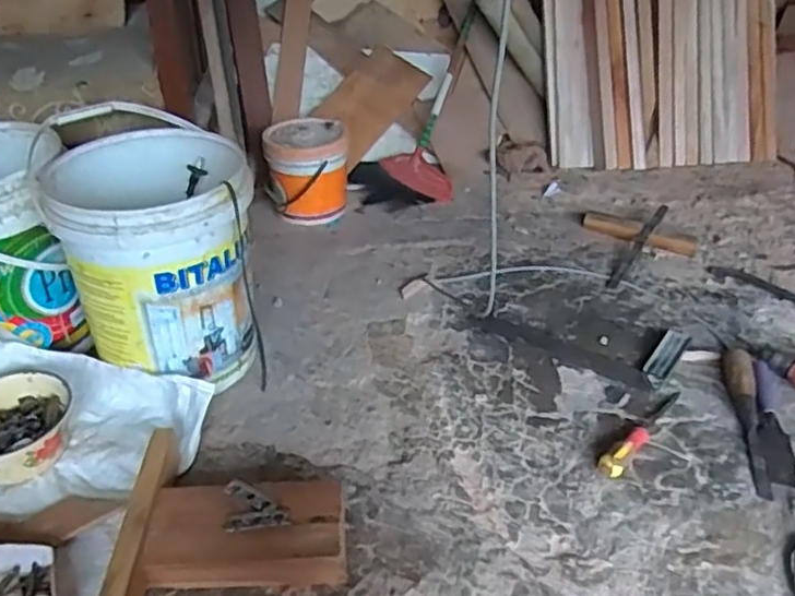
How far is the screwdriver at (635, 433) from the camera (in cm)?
105.3
